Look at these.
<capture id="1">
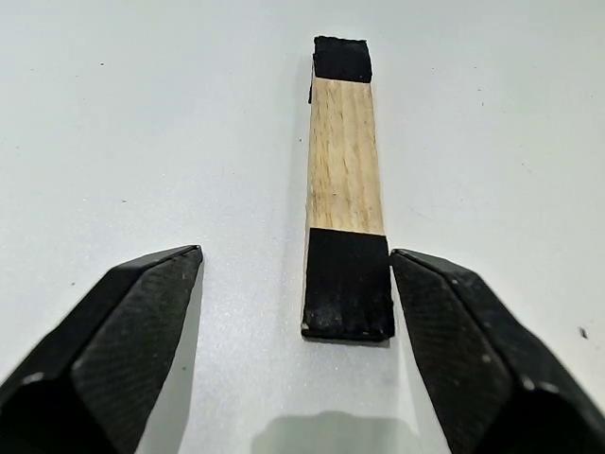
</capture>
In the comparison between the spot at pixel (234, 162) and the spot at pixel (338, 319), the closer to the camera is the spot at pixel (338, 319).
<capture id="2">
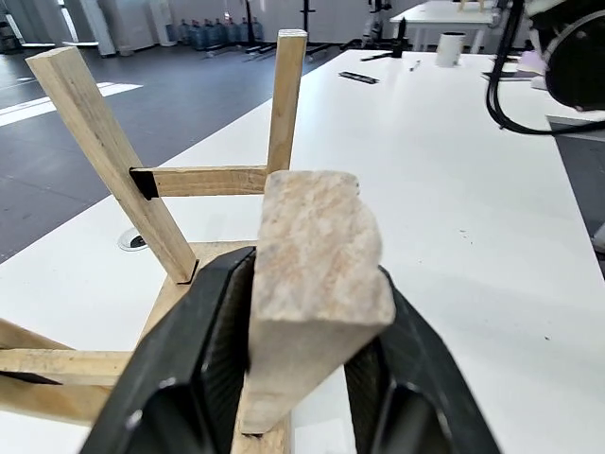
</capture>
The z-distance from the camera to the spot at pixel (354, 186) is 8 centimeters.
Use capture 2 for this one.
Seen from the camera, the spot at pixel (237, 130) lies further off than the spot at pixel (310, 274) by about 61 centimeters.
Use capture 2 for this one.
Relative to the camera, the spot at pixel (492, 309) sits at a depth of 30 centimeters.
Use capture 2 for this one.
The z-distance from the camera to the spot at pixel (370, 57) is 119 centimeters.
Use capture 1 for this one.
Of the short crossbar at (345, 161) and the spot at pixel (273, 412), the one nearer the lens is the spot at pixel (273, 412).
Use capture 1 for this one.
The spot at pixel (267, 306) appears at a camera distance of 9 centimeters.
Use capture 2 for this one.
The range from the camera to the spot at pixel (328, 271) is 6 centimeters.
